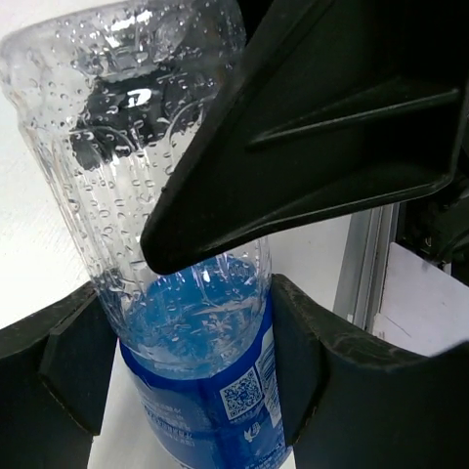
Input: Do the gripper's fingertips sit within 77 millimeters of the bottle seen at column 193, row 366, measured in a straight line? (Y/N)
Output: Y
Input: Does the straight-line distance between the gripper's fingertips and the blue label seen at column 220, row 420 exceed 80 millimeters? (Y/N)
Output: N
